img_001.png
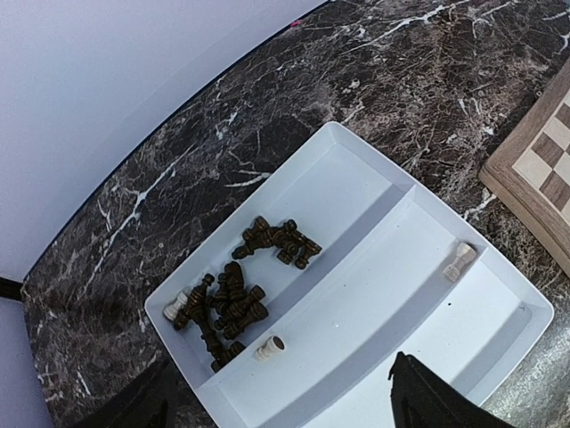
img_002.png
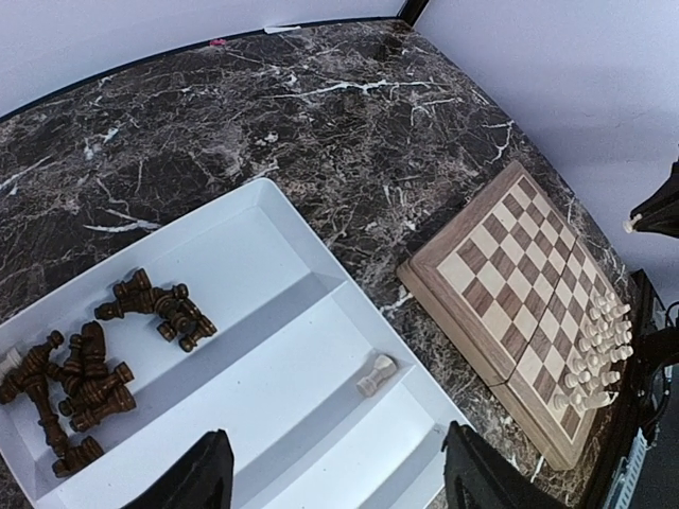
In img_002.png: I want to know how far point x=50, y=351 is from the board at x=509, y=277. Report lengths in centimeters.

~40.7 centimeters

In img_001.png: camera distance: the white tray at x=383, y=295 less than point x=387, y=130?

yes

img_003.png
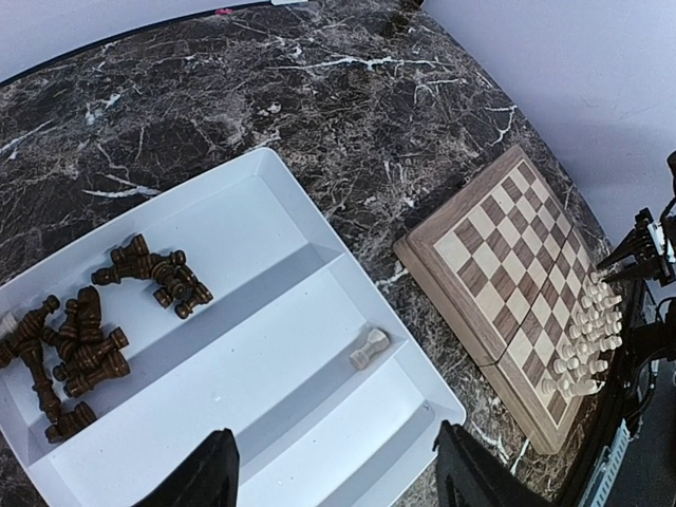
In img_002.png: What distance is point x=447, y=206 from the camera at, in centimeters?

39.4 centimeters or so.

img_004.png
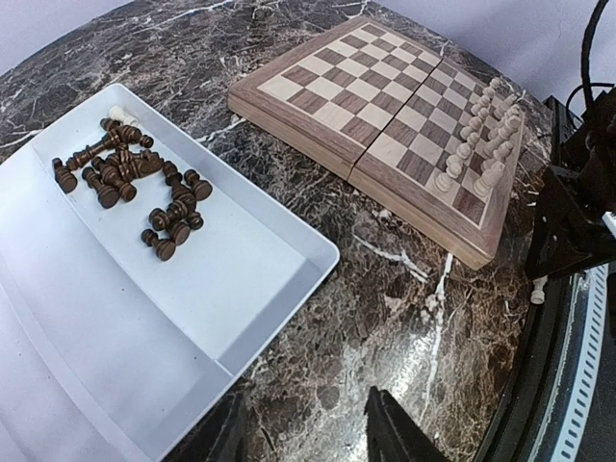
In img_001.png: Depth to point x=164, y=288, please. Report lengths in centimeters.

28.6 centimeters.

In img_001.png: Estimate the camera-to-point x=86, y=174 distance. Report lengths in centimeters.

That's 42.5 centimeters.

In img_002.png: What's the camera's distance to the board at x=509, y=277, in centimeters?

That's 34.5 centimeters.

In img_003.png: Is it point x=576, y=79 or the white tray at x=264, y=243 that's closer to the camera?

The white tray at x=264, y=243, by the look of it.

